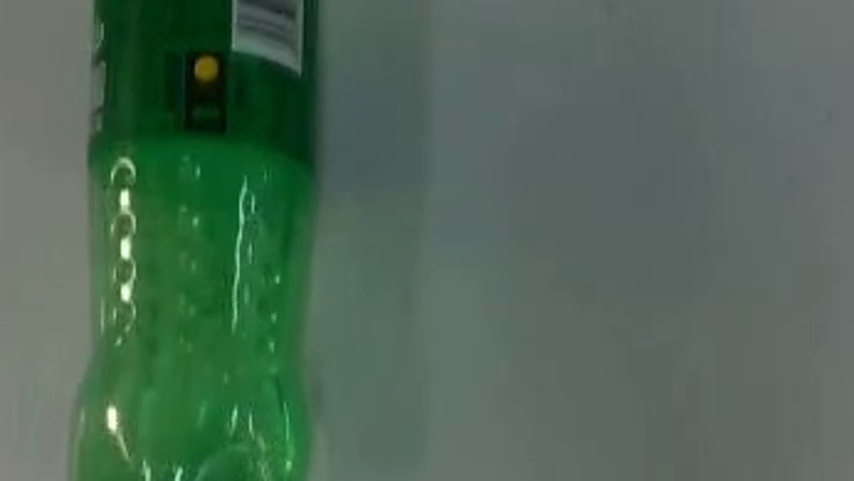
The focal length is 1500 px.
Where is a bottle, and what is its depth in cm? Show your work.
Position in the image: (193, 425)
Endpoints: (91, 123), (313, 127)
Size in the image = √((313 - 91)² + (127 - 123)²) = 222 px
True size ≈ 5.9 cm
Depth = focal length × true size / size in the image = 1500 × 5.9 / 222 = 39.9 cm
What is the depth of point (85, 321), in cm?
43.8
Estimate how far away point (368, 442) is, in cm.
43.0
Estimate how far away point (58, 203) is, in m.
0.446
